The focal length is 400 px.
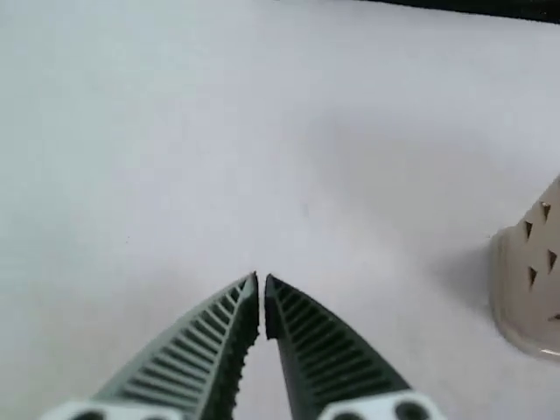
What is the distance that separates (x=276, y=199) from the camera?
0.762ft

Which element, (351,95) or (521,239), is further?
(351,95)

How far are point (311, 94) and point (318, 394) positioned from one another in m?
0.22

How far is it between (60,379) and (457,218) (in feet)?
0.73

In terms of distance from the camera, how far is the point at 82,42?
0.29 meters

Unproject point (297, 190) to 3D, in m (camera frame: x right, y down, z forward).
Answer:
(0.016, -0.009, 0.236)

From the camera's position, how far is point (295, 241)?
220mm

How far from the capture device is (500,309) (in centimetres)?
20.1

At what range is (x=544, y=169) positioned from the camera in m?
0.25

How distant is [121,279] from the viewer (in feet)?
0.68

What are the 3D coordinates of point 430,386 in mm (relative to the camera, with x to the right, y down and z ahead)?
(73, 84, 184)

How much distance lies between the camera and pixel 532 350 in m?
0.19

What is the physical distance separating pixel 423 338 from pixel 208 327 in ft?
0.45

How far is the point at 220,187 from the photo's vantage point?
235 mm

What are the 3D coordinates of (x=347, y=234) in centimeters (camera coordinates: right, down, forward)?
(4.3, 1.7, 22.2)

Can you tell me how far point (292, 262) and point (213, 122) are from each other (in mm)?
108

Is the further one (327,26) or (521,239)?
(327,26)

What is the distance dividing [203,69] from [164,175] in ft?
0.29

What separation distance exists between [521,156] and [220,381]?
0.25m

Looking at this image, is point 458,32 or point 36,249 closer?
point 36,249

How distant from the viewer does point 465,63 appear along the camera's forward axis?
0.29 m
